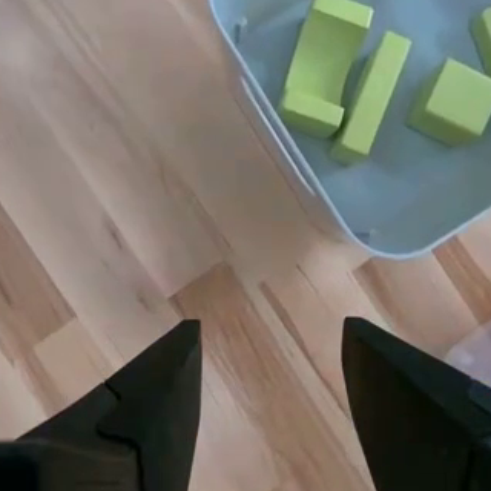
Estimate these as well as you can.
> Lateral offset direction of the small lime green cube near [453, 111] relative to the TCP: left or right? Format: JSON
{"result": "right"}
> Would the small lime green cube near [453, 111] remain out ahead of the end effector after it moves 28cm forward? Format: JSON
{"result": false}
